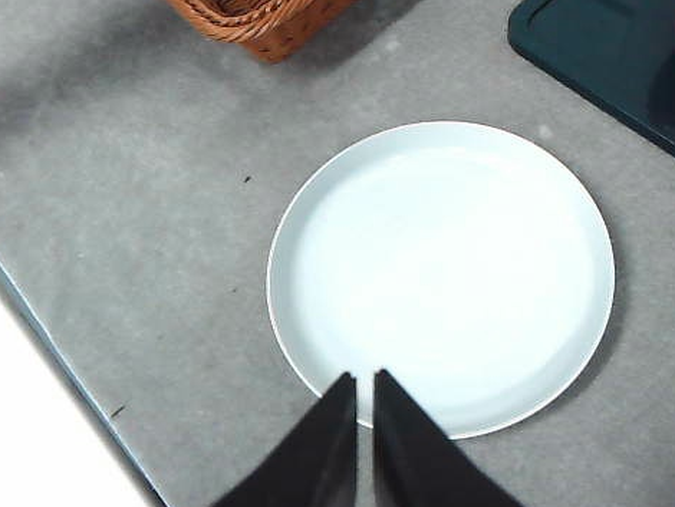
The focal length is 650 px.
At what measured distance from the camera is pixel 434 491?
8.0 centimetres

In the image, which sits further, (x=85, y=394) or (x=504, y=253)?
(x=85, y=394)

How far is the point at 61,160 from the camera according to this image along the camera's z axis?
46.1 cm

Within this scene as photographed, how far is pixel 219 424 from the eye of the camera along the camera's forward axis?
35.8 centimetres

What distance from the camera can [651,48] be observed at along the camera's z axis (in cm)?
39.2

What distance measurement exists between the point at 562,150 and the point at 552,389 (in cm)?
14.7

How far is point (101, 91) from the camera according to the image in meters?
0.481

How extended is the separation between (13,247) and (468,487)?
16.75 inches

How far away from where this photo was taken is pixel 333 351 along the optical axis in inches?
14.02

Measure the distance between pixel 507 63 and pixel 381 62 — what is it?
0.276 feet

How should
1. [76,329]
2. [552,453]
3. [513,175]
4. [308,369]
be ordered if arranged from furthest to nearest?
1. [76,329]
2. [513,175]
3. [308,369]
4. [552,453]

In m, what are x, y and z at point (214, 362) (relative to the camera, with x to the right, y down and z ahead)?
(-0.070, 0.062, 0.373)

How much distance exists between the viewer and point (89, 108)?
0.476m

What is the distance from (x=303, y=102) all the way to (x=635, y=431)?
0.281 metres

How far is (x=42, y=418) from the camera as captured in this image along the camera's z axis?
0.380 m

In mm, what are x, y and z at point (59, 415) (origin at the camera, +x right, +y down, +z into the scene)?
(-158, 92, 379)

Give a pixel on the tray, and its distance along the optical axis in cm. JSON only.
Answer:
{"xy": [609, 30], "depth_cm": 40.4}

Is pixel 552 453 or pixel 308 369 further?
pixel 308 369
